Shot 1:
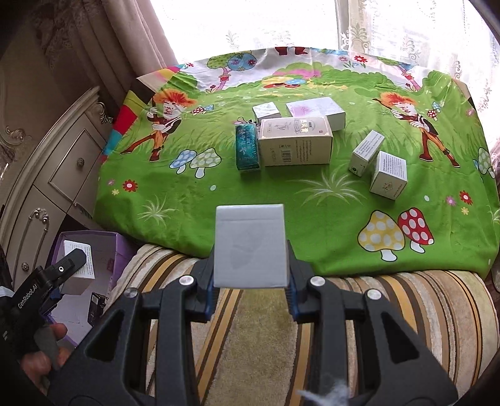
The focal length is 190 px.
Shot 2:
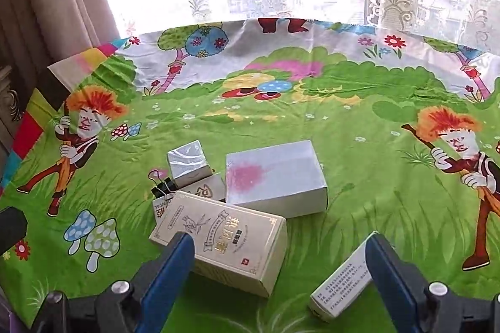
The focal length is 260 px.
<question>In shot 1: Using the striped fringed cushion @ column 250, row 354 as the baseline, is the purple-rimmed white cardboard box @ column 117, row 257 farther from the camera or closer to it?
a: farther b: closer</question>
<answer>a</answer>
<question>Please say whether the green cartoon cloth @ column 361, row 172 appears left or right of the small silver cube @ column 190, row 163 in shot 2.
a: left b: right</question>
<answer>b</answer>
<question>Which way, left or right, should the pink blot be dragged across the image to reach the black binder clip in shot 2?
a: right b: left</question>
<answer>b</answer>
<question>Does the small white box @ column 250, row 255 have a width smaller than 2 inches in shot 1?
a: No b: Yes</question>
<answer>b</answer>
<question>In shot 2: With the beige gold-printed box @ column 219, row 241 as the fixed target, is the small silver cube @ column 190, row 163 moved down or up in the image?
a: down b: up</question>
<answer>a</answer>
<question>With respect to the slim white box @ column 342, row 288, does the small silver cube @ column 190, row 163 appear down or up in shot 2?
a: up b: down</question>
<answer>a</answer>
